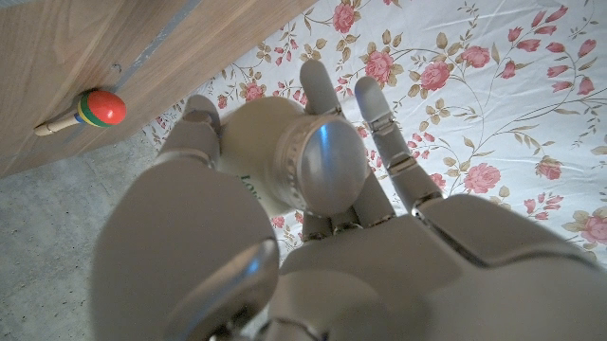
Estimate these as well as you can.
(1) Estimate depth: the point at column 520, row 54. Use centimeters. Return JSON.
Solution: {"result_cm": 34.9}
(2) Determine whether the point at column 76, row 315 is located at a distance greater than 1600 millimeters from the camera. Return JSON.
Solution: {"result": false}
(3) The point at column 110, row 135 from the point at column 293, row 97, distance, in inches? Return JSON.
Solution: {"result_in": 26.0}
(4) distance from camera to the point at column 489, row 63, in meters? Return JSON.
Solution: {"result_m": 0.369}
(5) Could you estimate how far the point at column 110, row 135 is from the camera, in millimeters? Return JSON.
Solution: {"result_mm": 719}
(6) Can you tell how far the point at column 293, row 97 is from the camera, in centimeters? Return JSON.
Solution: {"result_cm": 54.4}
